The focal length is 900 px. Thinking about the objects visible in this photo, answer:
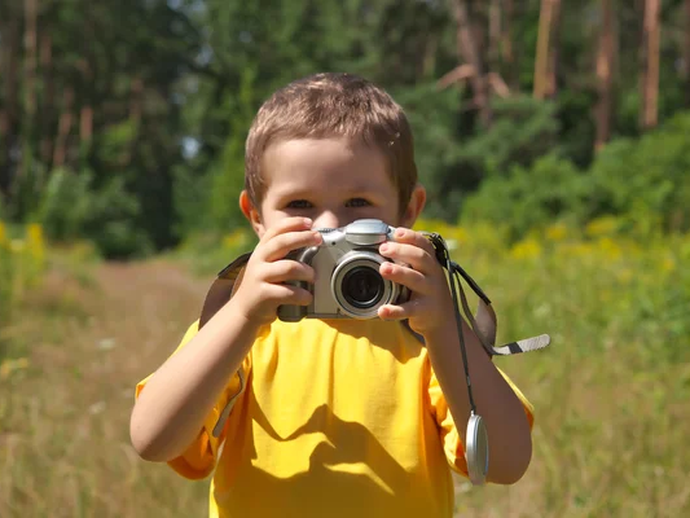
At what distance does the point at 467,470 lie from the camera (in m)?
1.40

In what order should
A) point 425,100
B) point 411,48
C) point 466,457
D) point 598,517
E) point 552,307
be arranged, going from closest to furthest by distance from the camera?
point 466,457
point 598,517
point 552,307
point 425,100
point 411,48

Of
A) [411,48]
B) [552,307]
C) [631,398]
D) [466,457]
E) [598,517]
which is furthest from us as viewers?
[411,48]

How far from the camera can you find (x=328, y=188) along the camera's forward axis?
144cm

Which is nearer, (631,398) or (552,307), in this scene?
(631,398)

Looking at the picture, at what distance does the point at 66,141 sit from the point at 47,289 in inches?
925

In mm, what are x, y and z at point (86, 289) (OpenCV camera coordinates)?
(-2592, 305, 9079)

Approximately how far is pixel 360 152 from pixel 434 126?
16.8m

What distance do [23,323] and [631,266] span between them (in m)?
3.92

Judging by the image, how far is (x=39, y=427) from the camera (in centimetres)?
321

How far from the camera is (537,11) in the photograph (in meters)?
24.4

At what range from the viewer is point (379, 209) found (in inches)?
58.8

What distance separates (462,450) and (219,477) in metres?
0.41

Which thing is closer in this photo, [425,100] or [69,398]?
[69,398]

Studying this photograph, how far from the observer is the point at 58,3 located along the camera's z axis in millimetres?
27273

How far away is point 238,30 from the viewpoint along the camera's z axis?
30.5 metres

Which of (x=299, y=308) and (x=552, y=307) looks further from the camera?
(x=552, y=307)

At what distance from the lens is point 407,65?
25.5 m

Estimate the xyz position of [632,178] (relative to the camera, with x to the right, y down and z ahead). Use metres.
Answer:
(3.97, -1.12, 12.42)

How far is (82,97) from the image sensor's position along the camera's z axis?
29.5m

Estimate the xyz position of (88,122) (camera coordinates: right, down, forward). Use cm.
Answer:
(-854, -455, 3023)

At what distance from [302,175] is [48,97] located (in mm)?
28093

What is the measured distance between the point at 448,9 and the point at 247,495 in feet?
73.3
